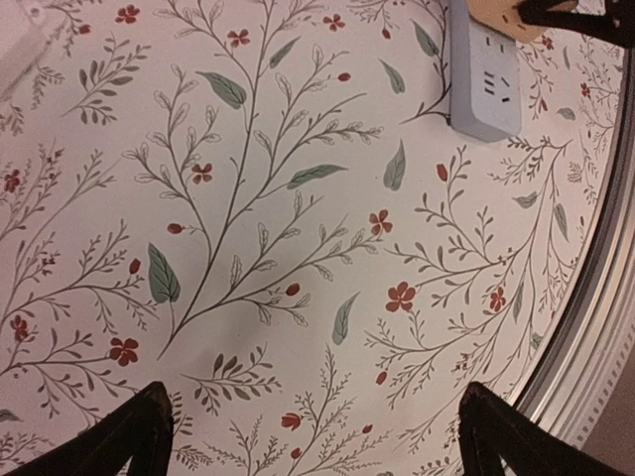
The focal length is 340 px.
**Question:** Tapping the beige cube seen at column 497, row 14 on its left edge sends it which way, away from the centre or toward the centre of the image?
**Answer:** away from the centre

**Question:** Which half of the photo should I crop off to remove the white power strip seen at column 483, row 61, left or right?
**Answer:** right

